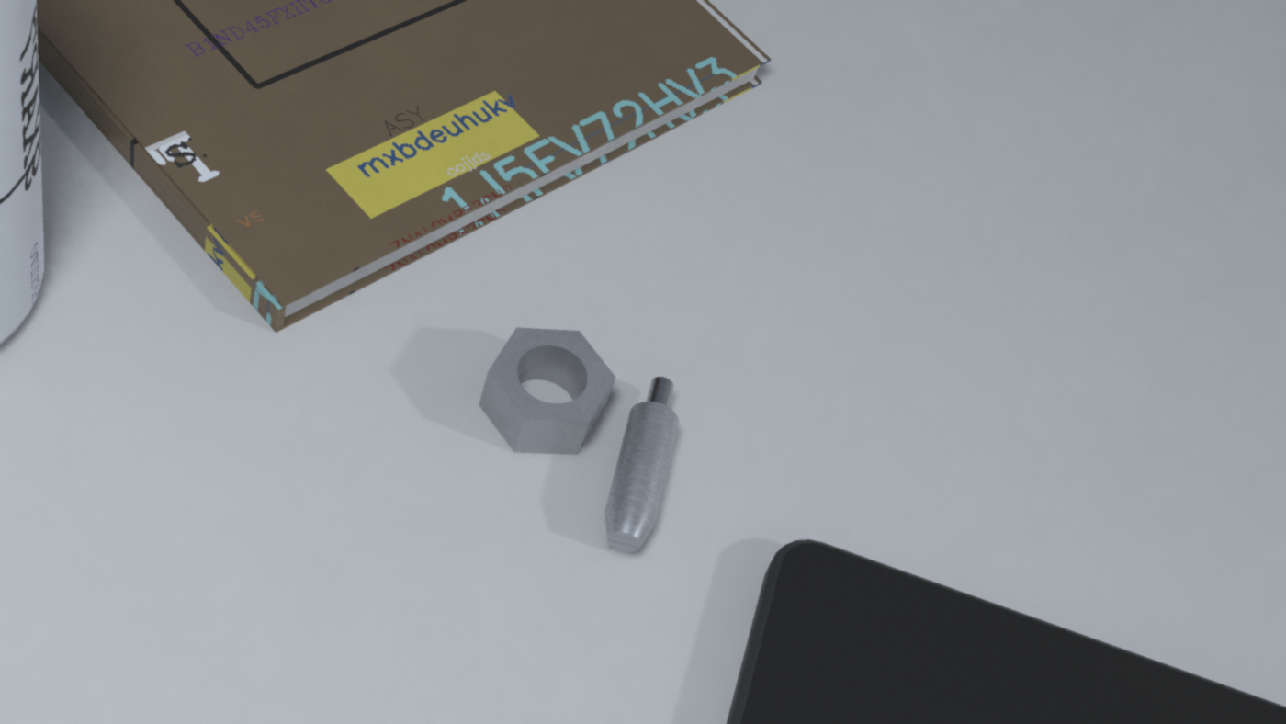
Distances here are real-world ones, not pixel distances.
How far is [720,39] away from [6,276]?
0.207m

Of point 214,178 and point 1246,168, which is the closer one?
point 214,178

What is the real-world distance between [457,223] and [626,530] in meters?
0.096

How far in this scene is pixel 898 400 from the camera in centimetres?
46.5

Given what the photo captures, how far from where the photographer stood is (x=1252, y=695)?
42.7cm

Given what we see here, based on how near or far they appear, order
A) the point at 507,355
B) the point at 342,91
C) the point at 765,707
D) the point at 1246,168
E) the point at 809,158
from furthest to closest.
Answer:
the point at 1246,168, the point at 809,158, the point at 342,91, the point at 507,355, the point at 765,707

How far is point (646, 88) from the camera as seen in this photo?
19.55 inches

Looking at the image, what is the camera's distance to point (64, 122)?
0.457 metres

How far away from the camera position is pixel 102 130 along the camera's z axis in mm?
457

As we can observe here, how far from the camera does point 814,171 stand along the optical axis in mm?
506

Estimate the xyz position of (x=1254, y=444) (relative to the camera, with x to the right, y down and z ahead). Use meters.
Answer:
(0.157, 0.021, 0.484)

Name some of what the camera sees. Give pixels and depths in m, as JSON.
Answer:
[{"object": "plug", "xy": [641, 469], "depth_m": 0.421}]

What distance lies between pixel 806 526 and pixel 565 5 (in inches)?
6.41

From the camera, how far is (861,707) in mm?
401

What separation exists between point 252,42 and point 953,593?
8.63 inches

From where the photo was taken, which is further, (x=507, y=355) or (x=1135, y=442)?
(x=1135, y=442)

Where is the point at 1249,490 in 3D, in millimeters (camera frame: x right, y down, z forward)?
(152, 32, 474)

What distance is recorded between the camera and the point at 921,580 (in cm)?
42.5
